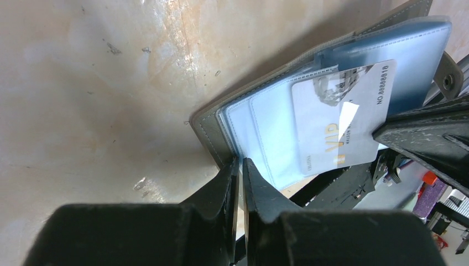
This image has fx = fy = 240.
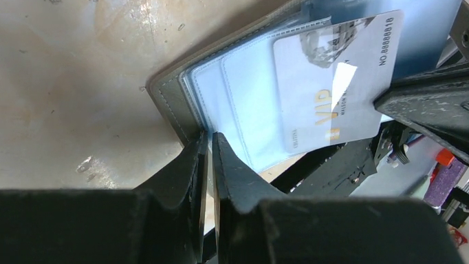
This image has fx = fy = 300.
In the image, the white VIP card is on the right.
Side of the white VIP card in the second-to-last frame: right.
